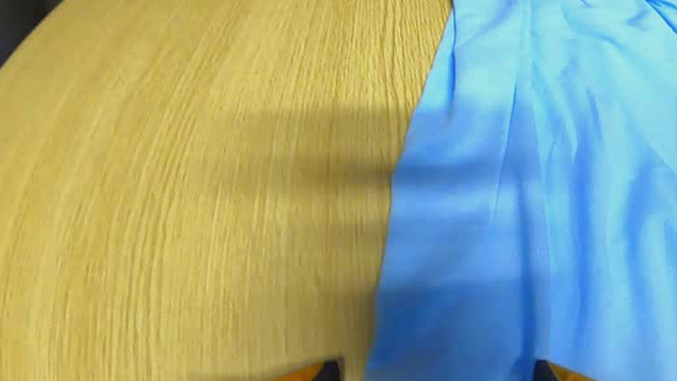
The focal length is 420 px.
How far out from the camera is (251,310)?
16.7cm

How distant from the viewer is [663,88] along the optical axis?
0.205 metres

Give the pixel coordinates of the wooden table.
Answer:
(153, 181)

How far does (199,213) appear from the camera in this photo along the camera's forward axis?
19.9cm

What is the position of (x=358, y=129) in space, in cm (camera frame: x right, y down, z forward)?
(1.0, -3.6, 21.6)

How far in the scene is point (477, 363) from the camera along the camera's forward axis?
0.134m

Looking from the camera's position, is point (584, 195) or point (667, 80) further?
point (667, 80)

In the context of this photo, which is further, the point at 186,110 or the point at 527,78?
the point at 186,110

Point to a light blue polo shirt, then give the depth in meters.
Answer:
[605,181], 0.168 meters

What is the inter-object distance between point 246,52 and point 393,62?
10.4cm

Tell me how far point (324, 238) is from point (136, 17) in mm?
330

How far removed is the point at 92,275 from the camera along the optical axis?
187 mm

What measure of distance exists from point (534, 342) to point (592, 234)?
0.062 metres

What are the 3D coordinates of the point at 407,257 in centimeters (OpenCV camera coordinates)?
(2.8, 3.2, 16.7)

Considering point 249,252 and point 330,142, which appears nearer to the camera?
point 249,252

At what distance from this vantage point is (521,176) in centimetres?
17.7

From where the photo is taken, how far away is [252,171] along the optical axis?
20.9 centimetres

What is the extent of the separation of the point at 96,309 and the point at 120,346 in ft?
0.090

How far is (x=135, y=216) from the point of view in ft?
0.668
